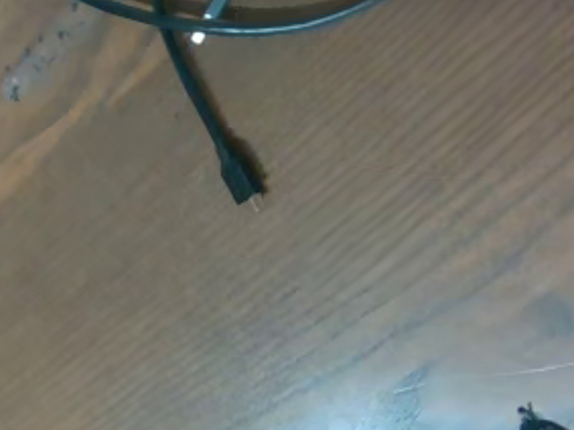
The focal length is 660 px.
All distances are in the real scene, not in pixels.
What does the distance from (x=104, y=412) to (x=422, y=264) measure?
0.17 metres

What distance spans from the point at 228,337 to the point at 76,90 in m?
0.14

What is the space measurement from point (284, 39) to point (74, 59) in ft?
0.35

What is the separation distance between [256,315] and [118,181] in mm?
94

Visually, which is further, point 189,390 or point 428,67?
point 189,390

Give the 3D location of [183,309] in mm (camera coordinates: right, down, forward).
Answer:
(-50, 46, 315)

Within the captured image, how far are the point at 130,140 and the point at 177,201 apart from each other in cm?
3.8

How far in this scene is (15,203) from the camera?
33.0 cm

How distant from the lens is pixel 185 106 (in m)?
0.31

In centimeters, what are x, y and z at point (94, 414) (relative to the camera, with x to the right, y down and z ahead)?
(-9.9, 10.4, 32.4)

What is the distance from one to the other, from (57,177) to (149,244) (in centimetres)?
6.1

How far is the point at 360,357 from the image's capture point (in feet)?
0.99

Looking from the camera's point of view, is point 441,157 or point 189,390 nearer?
point 441,157

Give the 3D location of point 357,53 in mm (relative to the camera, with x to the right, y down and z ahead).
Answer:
(29, -69, 299)

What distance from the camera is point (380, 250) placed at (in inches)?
11.76

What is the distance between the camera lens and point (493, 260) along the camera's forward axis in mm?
291

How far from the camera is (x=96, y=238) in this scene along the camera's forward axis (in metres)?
0.32

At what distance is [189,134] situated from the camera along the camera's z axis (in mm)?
313

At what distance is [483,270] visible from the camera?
29.2 centimetres

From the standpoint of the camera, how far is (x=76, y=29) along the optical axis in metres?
0.32

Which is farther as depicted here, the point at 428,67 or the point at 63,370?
the point at 63,370
